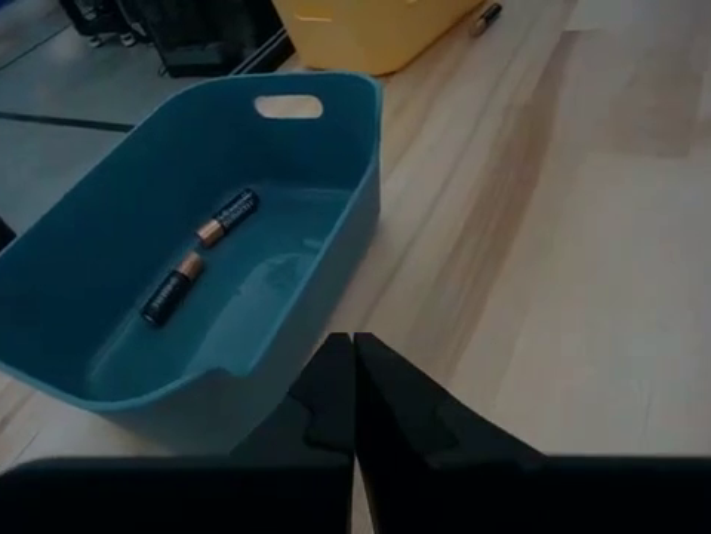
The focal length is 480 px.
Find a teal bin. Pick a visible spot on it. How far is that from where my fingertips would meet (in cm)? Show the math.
Where the fingertips would meet: at (348, 355), depth ≈ 11.0 cm
Teal bin: at (187, 380), depth ≈ 15.1 cm
Forward = object depth − fingertip depth = 15.1 − 11.0 = 4.1 cm
Right of the fingertips ≈ -4.7 cm
Down from the fingertips ≈ 1.5 cm
Straight-line distance = √(forward² + right² + down²) = √(4.1² + (-4.7)² + 1.5²) = 6.4 cm
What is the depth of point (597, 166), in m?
0.266
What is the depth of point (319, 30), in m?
0.394
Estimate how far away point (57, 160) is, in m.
2.476
